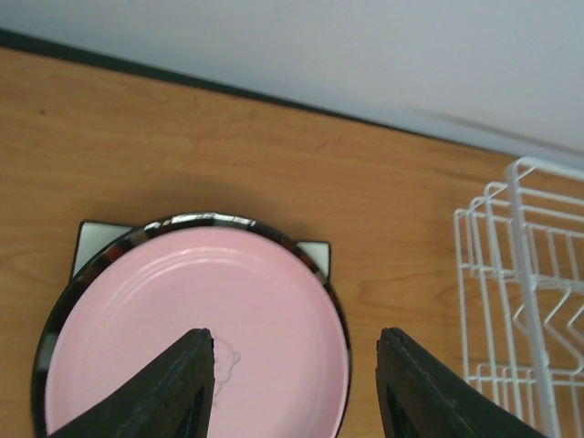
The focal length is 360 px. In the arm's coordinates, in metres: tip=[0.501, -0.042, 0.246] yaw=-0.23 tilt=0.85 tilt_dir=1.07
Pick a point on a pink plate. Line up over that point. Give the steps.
Pink plate: at (225, 280)
Going straight down, the gripper lands at: (218, 356)
Gap right in the image: about 0.002 m
Gap up in the image: about 0.058 m
Image right, in the arm's axes = (cos(yaw), sin(yaw)) = (cos(-0.23), sin(-0.23)) = (0.974, -0.228)
Image up, in the arm's axes = (-sin(yaw), cos(yaw)) = (0.228, 0.974)
Move = gap right * image right + gap up * image up = 0.002 * (0.974, -0.228) + 0.058 * (0.228, 0.974) = (0.015, 0.056) m
Goal = tip + move = (0.501, -0.042) + (0.015, 0.056) = (0.516, 0.014) m
Length of the move = sqrt(0.015^2 + 0.056^2) = 0.058 m
Lined up before moving (within 0.02 m)? 0.058 >= 0.02, so no
